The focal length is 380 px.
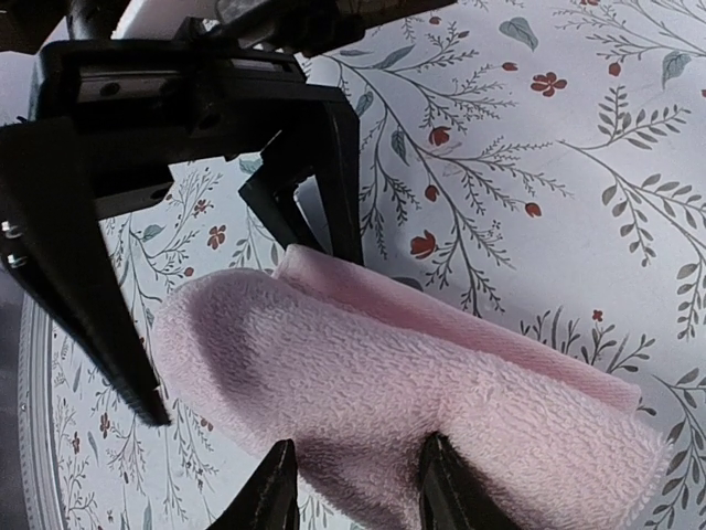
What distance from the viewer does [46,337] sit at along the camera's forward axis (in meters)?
0.322

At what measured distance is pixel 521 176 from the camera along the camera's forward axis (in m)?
0.141

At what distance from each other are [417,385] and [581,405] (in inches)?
1.59

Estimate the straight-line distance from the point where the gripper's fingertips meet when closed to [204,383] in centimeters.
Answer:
5.1

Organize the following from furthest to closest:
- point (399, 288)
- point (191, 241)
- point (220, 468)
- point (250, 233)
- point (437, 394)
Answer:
point (191, 241) > point (250, 233) > point (220, 468) > point (399, 288) > point (437, 394)

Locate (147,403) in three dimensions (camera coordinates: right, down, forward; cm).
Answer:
(-4.9, 3.4, 7.6)

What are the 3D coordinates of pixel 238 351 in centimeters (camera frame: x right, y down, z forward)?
(-3.4, 2.6, 10.4)

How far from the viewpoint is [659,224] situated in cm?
10.8

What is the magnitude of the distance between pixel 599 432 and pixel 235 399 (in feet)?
0.312

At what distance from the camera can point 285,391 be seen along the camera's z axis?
0.095 metres

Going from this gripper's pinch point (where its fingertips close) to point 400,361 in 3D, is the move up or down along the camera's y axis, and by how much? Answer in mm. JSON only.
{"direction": "up", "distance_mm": 28}

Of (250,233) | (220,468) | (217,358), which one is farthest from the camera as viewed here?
(250,233)

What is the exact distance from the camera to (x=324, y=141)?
0.141m

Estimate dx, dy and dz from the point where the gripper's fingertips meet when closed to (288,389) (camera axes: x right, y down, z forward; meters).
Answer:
(-0.019, -0.019, 0.001)

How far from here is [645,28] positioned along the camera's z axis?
0.426ft

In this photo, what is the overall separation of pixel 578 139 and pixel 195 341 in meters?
0.164

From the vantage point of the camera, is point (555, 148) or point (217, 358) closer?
point (217, 358)

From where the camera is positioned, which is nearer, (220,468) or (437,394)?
(437,394)

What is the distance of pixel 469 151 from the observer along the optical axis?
0.156m

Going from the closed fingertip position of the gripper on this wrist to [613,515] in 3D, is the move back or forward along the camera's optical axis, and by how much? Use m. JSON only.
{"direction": "back", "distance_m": 0.040}

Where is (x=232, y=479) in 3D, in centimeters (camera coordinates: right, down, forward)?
(-5.9, 10.5, 15.4)

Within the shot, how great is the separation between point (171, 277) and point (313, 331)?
0.165 metres

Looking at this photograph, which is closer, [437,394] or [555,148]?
[437,394]

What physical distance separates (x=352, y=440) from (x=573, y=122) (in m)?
0.151

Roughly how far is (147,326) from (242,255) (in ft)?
0.305

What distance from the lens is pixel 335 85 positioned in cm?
21.5

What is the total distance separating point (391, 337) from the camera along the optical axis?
98 millimetres
